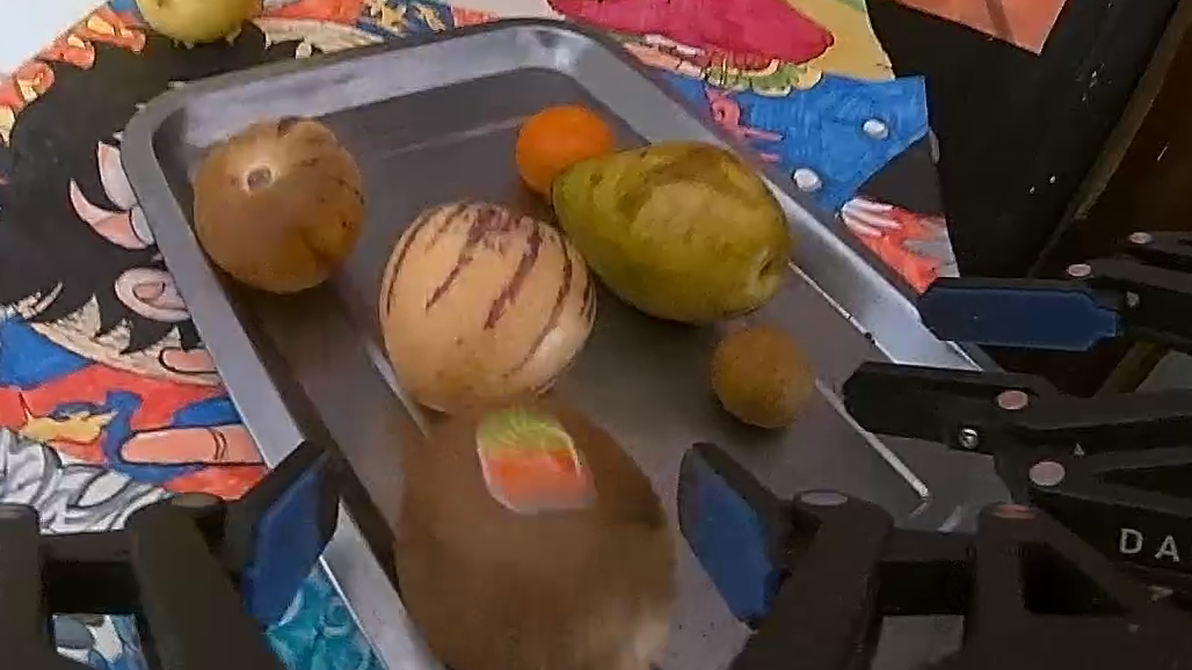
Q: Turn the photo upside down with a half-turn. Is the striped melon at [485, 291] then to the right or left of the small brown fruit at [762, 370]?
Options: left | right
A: right
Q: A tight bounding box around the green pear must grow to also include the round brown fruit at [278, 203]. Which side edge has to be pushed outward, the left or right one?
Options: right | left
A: left
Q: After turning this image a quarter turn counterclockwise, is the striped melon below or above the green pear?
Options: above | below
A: below
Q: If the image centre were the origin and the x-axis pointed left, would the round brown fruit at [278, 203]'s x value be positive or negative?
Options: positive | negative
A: positive
